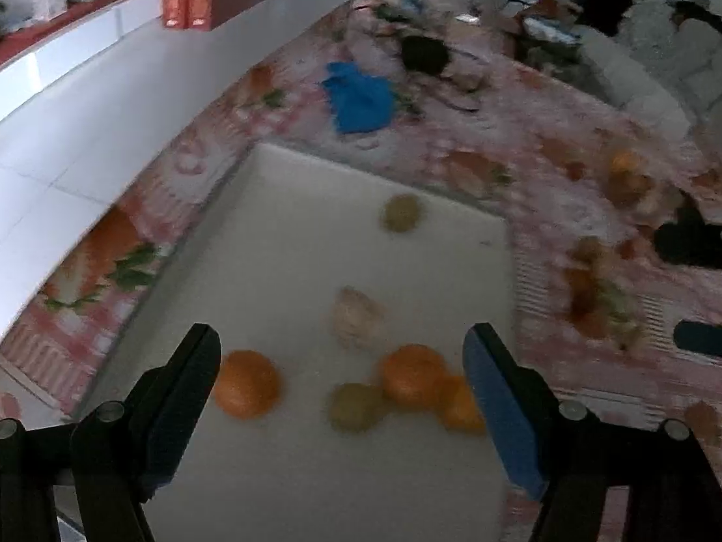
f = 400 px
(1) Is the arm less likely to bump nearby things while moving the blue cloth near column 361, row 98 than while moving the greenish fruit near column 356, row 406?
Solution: No.
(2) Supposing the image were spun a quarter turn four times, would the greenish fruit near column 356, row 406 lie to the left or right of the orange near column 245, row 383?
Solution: Right.
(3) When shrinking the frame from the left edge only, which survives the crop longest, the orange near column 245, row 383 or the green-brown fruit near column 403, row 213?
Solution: The green-brown fruit.
